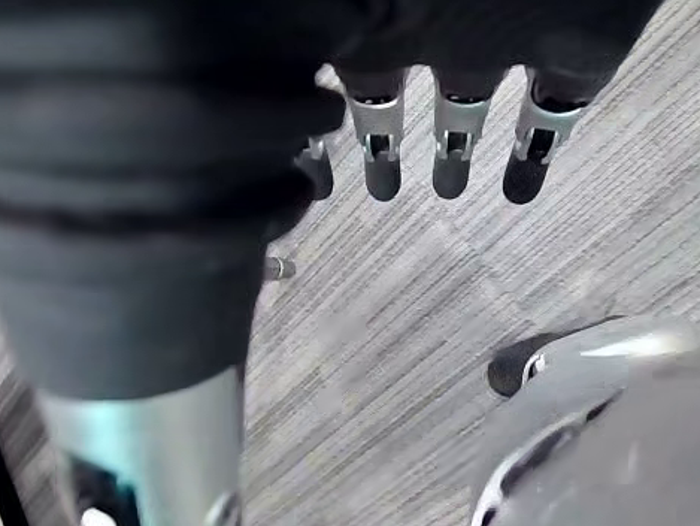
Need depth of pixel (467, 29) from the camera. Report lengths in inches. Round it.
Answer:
3 in or so.
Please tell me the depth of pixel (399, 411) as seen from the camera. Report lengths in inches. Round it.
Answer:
Somewhere near 25 in.
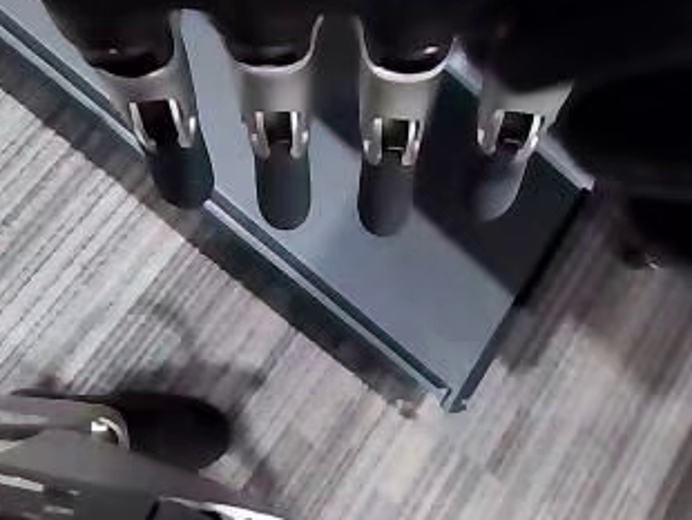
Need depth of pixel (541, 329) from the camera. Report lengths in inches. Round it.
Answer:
29 in or so.
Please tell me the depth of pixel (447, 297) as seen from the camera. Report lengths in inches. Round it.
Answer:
Somewhere near 22 in.
